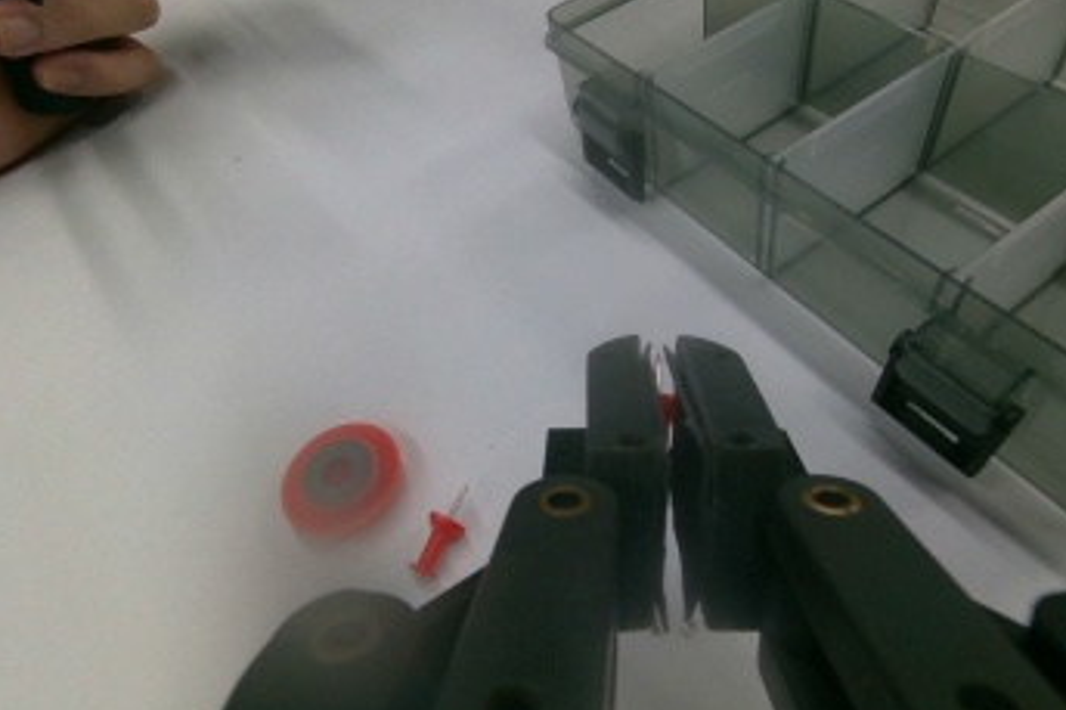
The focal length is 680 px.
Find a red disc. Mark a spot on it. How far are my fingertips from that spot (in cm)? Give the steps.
Where the fingertips would meet: pixel (652, 391), depth ≈ 11.2 cm
Red disc: pixel (342, 472), depth ≈ 15.9 cm
Forward = object depth - fingertip depth = 15.9 - 11.2 = 4.7 cm
Right of the fingertips ≈ -7.0 cm
Down from the fingertips ≈ 2.2 cm
Distance = sqrt(forward^2 + right^2 + down^2) = sqrt(4.7^2 + (-7.0)^2 + 2.2^2) = 8.7 cm
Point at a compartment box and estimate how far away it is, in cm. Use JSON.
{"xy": [959, 147], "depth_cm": 18.6}
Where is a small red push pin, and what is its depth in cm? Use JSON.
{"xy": [447, 531], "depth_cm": 15.1}
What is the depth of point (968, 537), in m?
0.140
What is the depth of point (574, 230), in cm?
20.8
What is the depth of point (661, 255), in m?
0.197
